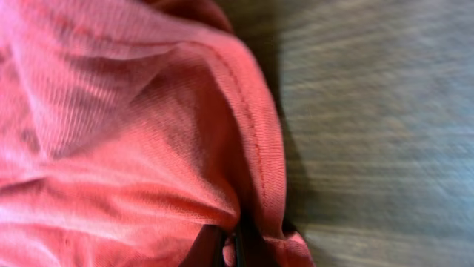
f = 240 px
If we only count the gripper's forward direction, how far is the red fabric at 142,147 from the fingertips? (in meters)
Approx. 0.006 m

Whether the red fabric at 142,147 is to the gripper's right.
No

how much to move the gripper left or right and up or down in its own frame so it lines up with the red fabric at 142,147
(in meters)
Left: 0.034 m, up: 0.030 m

